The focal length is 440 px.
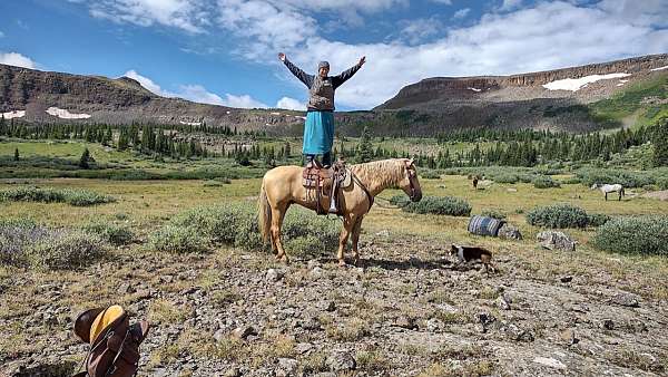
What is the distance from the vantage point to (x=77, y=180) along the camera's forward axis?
4725 centimetres

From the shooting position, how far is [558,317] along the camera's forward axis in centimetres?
708

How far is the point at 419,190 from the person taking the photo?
31.3 ft

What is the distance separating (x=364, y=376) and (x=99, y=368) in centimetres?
287

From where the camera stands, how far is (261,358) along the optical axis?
4.98 m

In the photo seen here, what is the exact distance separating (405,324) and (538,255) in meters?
7.81

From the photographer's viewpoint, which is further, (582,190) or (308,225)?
(582,190)

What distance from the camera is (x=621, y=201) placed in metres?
29.5

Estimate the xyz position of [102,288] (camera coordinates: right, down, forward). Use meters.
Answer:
(-3.86, 1.67, 7.27)

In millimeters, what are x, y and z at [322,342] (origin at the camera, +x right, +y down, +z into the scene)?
(-148, 1949, 5500)

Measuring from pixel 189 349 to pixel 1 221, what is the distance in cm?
971

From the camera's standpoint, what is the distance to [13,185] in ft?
113

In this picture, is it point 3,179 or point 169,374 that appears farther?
point 3,179

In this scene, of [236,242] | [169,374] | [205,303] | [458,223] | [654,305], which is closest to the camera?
[169,374]

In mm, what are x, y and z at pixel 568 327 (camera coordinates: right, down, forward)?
(3581, 2118, 6648)

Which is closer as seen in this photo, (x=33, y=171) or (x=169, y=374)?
(x=169, y=374)

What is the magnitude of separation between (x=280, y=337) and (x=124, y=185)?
4081 centimetres

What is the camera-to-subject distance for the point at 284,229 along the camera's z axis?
12.0 m

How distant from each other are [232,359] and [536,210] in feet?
61.1

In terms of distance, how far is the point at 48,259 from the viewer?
8383 mm

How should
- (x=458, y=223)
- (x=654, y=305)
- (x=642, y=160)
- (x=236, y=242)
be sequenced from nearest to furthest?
(x=654, y=305), (x=236, y=242), (x=458, y=223), (x=642, y=160)

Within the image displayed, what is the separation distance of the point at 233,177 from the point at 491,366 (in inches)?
2205

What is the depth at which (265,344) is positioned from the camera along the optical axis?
5.34 m
